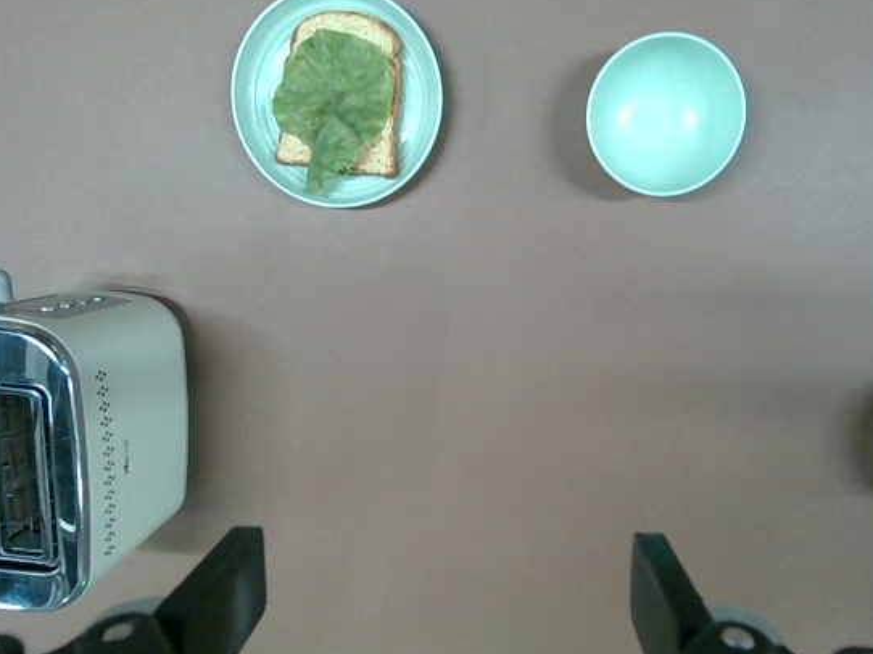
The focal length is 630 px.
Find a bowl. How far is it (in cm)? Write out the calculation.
Location: (667, 107)
Opposite edges: (666, 33), (666, 195)
Size in the image = 195 − 33 = 162 px
Actual size ≈ 13.6 cm
Distance = focal length × actual size ÷ size in the image = 630 × 13.6 ÷ 162 = 52.9 cm
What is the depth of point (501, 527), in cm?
67.0
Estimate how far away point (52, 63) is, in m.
0.607
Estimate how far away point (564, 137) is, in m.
0.592
